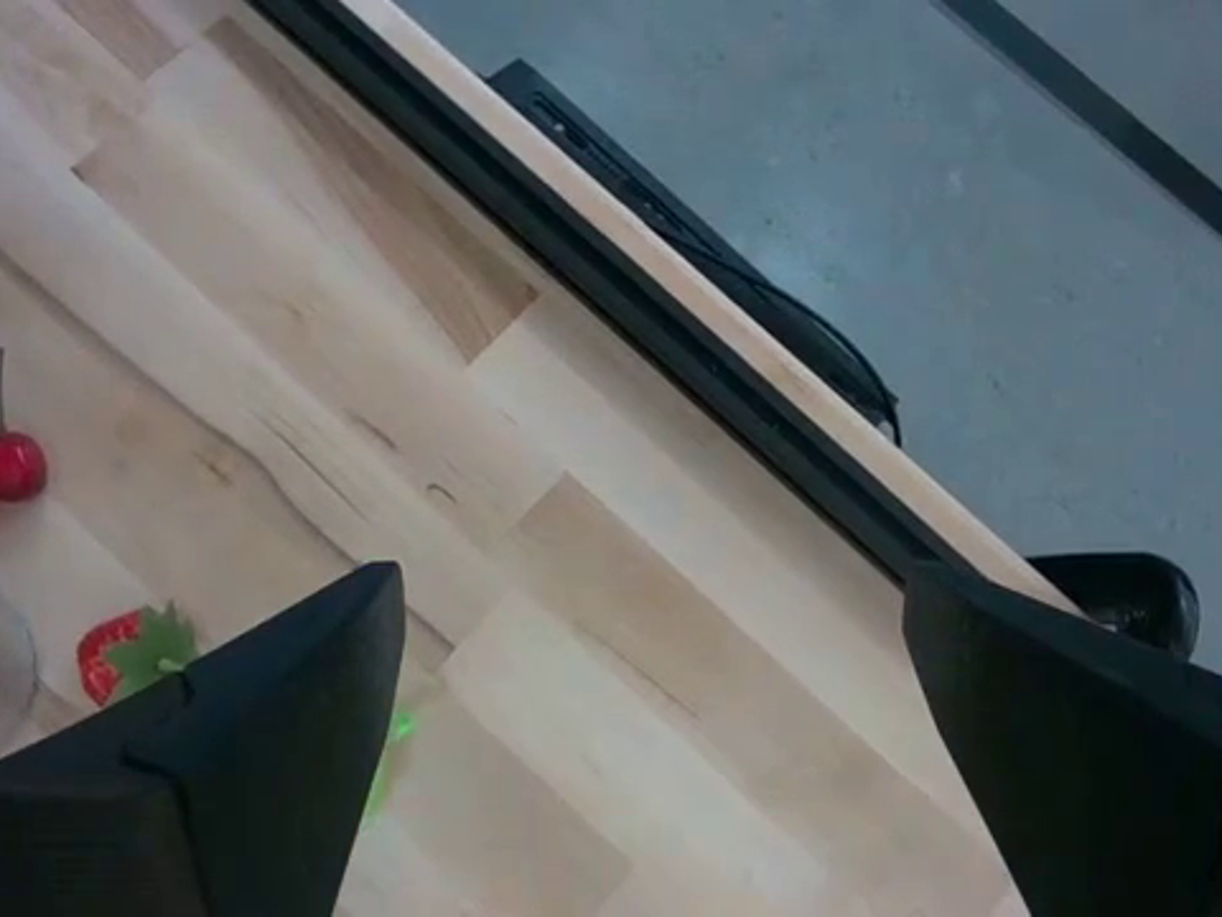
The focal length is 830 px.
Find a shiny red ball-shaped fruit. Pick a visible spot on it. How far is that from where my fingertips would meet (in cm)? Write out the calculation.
Where the fingertips would meet: at (682, 595), depth: about 10.9 cm
Shiny red ball-shaped fruit: at (6, 459), depth: about 27.5 cm
Ahead = object depth - fingertip depth = 27.5 - 10.9 = 16.6 cm
Right of the fingertips: about -21.0 cm
Down from the fingertips: about -1.7 cm
Straight-line distance = sqrt(ahead^2 + right^2 + down^2) = sqrt(16.6^2 + (-21.0)^2 + (-1.7)^2) = 26.8 cm
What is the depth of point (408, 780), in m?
0.28
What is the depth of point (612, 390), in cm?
31.8
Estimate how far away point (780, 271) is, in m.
1.26
